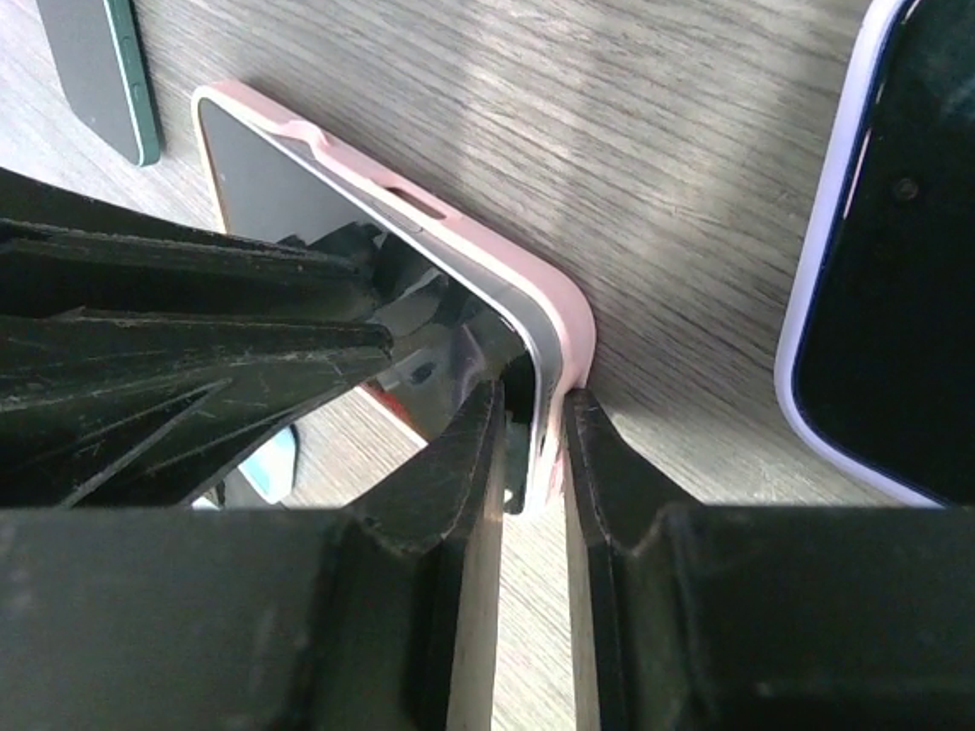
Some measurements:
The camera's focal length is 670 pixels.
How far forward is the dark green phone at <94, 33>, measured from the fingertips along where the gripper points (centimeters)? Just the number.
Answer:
15.0
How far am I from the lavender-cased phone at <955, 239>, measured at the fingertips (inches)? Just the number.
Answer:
3.6
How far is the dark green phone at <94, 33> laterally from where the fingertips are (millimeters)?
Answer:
left by 162
